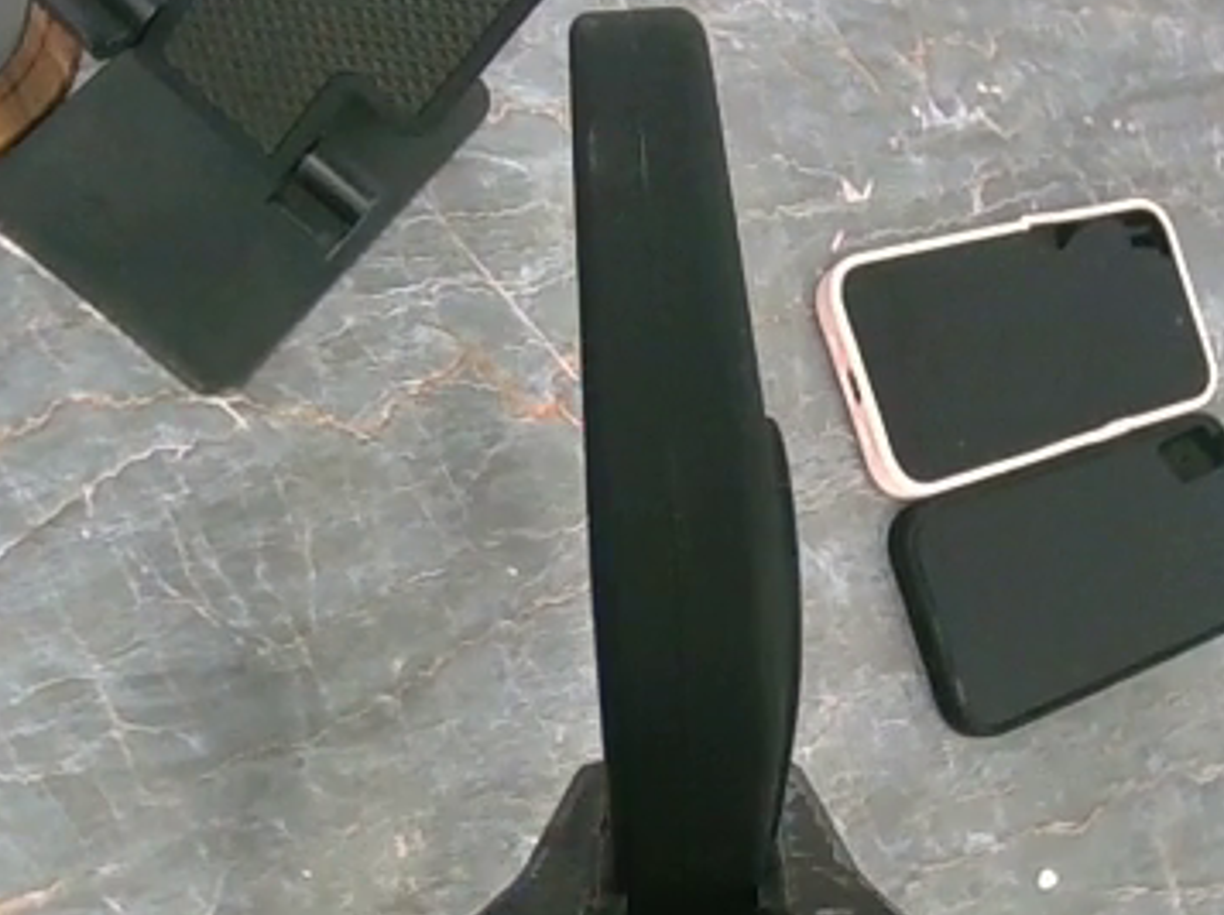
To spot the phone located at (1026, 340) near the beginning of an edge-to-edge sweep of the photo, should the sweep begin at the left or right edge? Right
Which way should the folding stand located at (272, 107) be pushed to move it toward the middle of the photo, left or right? Right
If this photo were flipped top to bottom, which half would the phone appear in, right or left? Right
